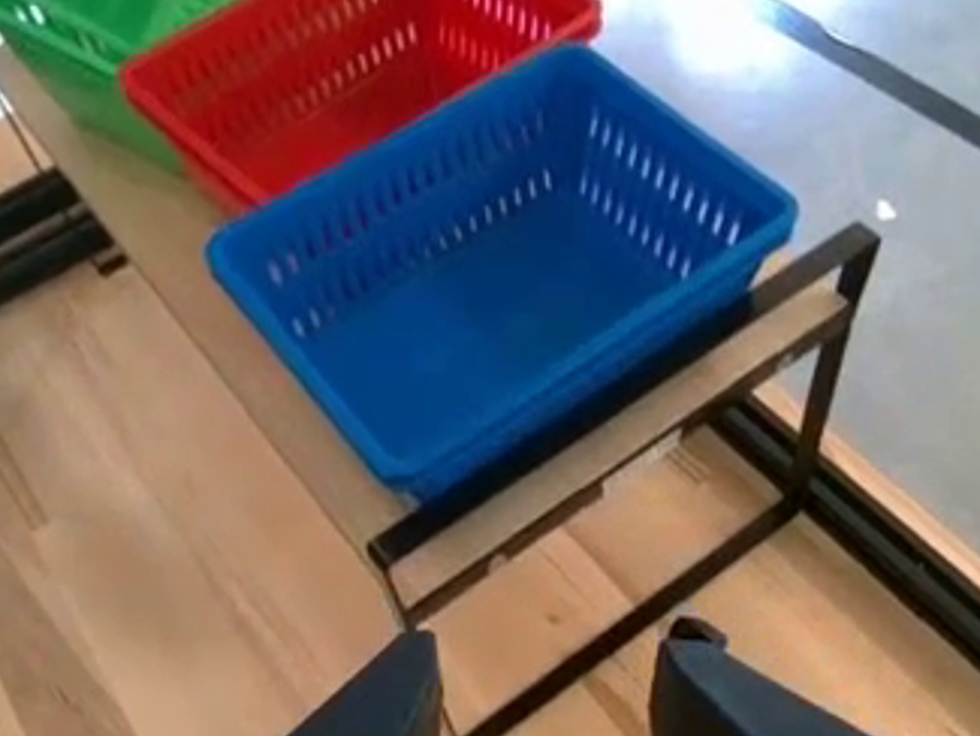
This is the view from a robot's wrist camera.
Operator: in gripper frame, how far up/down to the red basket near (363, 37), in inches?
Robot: The gripper's vertical error to the red basket near (363, 37), expressed in its own frame, is 4.0in up.
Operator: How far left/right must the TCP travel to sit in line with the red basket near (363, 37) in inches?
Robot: 2.5in left or so.
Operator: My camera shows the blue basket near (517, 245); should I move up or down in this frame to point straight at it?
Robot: It has to go up to point at the blue basket near (517, 245).
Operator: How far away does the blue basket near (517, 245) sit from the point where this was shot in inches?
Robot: 15.2in from the camera.
